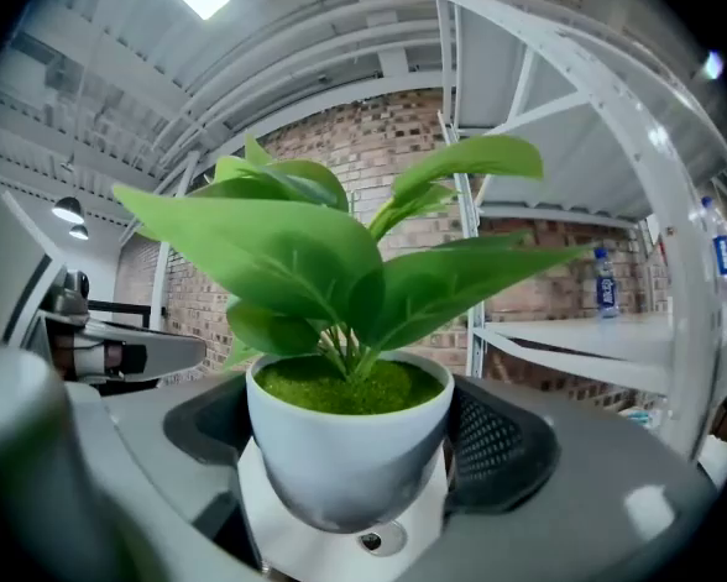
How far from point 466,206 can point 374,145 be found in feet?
1.88

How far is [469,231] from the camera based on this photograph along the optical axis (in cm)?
58.0

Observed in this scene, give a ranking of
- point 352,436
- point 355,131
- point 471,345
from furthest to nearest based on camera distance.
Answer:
point 355,131
point 471,345
point 352,436

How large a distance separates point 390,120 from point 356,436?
1220 millimetres

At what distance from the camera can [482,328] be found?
0.52m

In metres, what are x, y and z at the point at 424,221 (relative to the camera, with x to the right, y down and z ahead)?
(0.241, -0.269, 0.684)

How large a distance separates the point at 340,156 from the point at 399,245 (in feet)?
1.97

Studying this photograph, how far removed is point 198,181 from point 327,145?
1.55 metres

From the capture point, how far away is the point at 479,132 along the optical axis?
597 millimetres

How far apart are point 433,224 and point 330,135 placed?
2.688 feet

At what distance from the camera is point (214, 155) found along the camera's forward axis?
1.27m

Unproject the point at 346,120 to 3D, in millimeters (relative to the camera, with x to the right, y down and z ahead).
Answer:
(-88, -1013, 860)

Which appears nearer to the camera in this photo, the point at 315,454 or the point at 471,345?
the point at 315,454

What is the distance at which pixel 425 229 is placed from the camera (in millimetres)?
680

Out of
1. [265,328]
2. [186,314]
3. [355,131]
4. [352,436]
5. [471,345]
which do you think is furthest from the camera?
[186,314]

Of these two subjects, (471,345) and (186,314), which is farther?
(186,314)

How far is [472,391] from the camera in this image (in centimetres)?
6.5

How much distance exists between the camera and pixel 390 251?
709mm

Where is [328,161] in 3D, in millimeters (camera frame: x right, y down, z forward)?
(-182, -689, 850)

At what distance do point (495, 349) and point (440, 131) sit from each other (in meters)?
0.99

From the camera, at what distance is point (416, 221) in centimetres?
69.3

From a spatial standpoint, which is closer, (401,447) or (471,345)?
(401,447)

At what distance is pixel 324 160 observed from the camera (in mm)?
859
